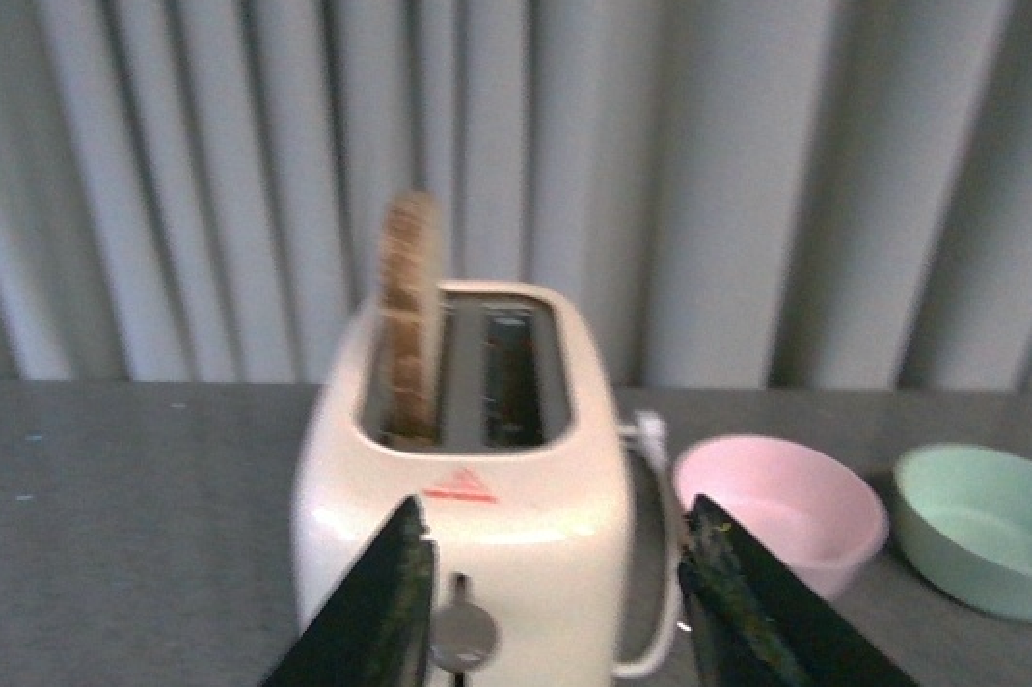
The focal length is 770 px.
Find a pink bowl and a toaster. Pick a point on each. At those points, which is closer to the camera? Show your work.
Pink bowl: pixel (801, 502), depth ≈ 48.2 cm
Toaster: pixel (521, 483), depth ≈ 26.6 cm
Depths: 26.6 < 48.2
Answer: toaster
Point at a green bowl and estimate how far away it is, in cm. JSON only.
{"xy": [994, 525], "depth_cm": 48.2}
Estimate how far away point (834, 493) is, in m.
0.464
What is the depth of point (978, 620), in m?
0.419
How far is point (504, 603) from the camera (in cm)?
25.2
